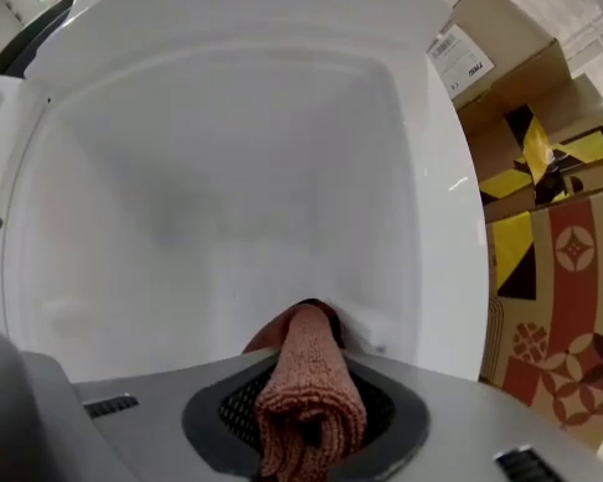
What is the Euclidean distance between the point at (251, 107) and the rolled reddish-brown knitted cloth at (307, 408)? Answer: 16.1 cm
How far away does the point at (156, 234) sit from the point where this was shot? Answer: 19.6 cm
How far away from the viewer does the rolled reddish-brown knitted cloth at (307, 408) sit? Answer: 4.7 cm
